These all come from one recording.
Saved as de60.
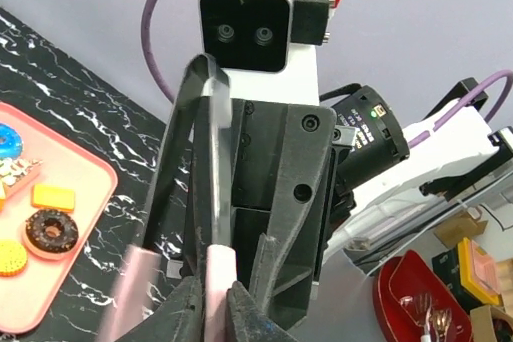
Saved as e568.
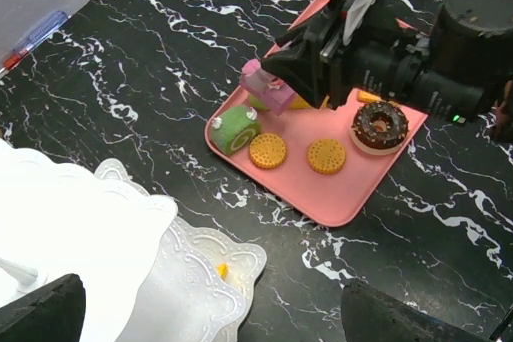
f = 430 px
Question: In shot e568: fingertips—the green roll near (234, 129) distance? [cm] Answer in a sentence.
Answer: The Euclidean distance from the gripper fingertips to the green roll near (234, 129) is 39.6 cm.

